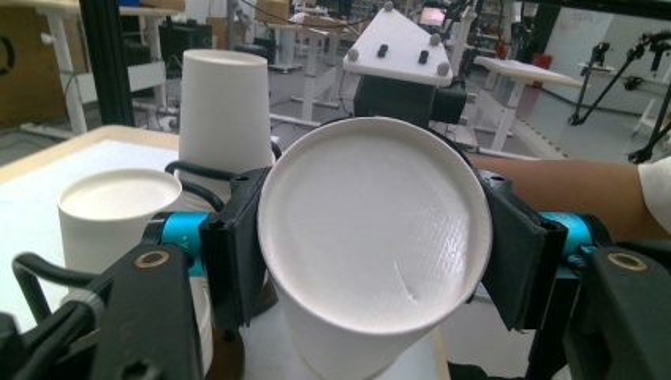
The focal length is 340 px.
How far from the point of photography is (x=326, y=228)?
0.290 feet

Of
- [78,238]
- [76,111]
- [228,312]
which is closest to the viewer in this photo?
[228,312]

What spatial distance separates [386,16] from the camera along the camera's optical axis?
0.640 ft

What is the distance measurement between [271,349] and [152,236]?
0.216 metres

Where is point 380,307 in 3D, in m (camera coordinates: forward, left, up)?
(0.080, -0.010, -0.028)

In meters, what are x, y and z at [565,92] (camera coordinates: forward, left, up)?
(4.418, -2.981, 1.261)

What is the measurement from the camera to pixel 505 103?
9.062 ft

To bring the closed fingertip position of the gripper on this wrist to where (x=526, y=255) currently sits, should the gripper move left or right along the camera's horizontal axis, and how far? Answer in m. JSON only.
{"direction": "right", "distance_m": 0.033}

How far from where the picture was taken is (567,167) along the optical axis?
334 mm

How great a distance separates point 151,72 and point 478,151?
245.4cm

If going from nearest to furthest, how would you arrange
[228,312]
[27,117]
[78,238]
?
[228,312]
[78,238]
[27,117]

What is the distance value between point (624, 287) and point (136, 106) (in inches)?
114.25

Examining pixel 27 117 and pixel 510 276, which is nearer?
pixel 510 276

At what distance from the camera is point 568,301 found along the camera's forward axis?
7.5 centimetres

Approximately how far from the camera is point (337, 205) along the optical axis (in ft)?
0.297

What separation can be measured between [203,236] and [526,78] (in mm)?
3019

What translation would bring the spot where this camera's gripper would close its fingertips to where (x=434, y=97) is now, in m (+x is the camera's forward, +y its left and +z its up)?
(0.067, -0.042, 0.056)

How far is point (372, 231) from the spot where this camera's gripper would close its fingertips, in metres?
0.026

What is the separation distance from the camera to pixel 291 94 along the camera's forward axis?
3460mm

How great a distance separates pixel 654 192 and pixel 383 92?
0.322 metres

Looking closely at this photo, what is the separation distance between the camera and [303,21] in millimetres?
2270

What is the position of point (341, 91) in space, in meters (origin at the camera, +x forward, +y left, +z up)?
(3.347, -0.051, 0.962)

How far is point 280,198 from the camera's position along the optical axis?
9.1 centimetres

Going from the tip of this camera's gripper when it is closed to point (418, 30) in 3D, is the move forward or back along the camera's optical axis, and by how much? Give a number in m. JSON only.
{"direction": "forward", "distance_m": 0.074}

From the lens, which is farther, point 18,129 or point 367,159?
point 18,129

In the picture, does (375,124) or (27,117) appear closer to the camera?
(375,124)

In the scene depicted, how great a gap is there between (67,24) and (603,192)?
2.378 metres
